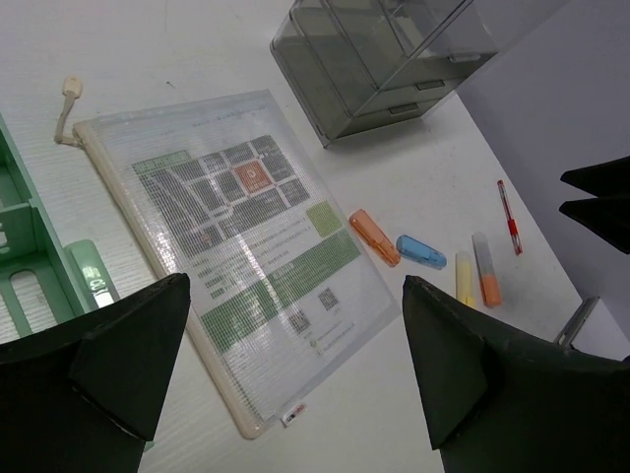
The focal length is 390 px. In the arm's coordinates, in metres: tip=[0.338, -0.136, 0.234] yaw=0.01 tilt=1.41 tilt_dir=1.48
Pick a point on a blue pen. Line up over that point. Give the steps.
Blue pen: at (414, 250)
Where the gripper would land: (165, 370)
Error right in the image ≈ 0.289 m
Error up in the image ≈ 0.178 m
Image right, in the arm's axes = (cos(yaw), sin(yaw)) = (cos(0.01), sin(0.01)) = (1.000, 0.010)
Image up, in the arm's axes = (-sin(yaw), cos(yaw)) = (-0.010, 1.000)
Move = error right · image right + error up · image up = 0.289 · (1.000, 0.010) + 0.178 · (-0.010, 1.000) = (0.287, 0.181) m
Goal = tip + move = (0.338, -0.136) + (0.287, 0.181) = (0.625, 0.045) m
Length of the move = √(0.287² + 0.181²) = 0.339 m
Lined up already (within 0.02 m)? 0.339 ≥ 0.02, so no
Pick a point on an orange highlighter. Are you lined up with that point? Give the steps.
Orange highlighter: at (361, 222)
Where the gripper would land: (165, 370)
Error right in the image ≈ 0.202 m
Error up in the image ≈ 0.195 m
Image right, in the arm's axes = (cos(yaw), sin(yaw)) = (cos(0.01), sin(0.01)) = (1.000, 0.010)
Image up, in the arm's axes = (-sin(yaw), cos(yaw)) = (-0.010, 1.000)
Move = error right · image right + error up · image up = 0.202 · (1.000, 0.010) + 0.195 · (-0.010, 1.000) = (0.200, 0.197) m
Goal = tip + move = (0.338, -0.136) + (0.200, 0.197) = (0.538, 0.061) m
Length of the move = √(0.200² + 0.197²) = 0.281 m
Lined up (within 0.02 m)? 0.281 ≥ 0.02, so no
